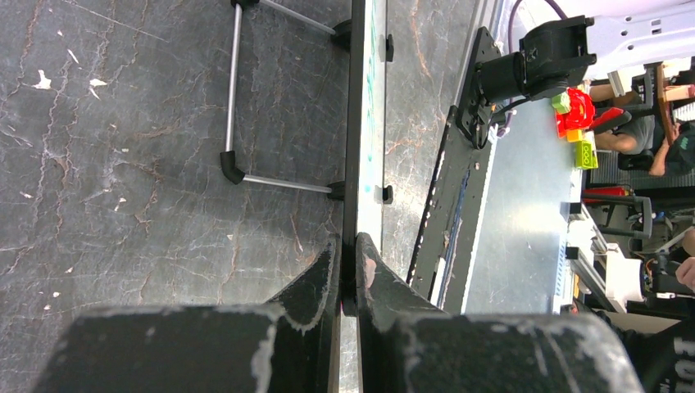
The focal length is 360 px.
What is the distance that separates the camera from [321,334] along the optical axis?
6.3 centimetres

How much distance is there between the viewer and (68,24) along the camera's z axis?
20.6 cm

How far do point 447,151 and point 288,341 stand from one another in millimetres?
465

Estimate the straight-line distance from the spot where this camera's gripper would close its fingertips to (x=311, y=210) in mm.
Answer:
173

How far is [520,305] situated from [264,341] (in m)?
0.661

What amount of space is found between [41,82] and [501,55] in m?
0.617

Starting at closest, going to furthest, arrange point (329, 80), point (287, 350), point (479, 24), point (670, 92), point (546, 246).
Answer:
point (287, 350)
point (329, 80)
point (479, 24)
point (546, 246)
point (670, 92)

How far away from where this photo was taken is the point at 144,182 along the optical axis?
0.228 metres

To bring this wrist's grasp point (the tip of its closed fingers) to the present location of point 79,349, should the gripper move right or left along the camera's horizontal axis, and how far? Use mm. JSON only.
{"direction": "left", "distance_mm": 25}

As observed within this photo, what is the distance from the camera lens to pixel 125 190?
220 mm

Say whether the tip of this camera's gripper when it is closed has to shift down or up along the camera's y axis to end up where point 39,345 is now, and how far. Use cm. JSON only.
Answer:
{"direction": "down", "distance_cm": 6.1}

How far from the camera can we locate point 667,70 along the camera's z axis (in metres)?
2.975

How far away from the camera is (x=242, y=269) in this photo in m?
0.270

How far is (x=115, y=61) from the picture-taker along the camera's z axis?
0.221 meters

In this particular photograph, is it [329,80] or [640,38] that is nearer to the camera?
[329,80]

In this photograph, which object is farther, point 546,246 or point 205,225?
point 546,246

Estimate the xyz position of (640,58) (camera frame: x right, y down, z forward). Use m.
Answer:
(0.337, -0.164, 0.411)

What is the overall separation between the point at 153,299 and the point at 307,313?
200 mm

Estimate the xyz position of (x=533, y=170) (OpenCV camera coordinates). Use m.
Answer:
(0.351, -0.053, 0.689)

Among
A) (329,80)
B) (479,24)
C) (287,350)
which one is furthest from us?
(479,24)

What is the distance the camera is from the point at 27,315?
0.186m

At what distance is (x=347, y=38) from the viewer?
14.03 inches

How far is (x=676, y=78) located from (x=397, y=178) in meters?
3.926

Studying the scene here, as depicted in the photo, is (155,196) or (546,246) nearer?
(155,196)

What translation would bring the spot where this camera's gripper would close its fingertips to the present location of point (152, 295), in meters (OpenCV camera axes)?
(-0.127, 0.045, 0.077)

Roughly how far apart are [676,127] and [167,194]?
444.4 cm

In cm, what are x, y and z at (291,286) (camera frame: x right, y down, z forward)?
(-1.6, 2.3, 9.3)
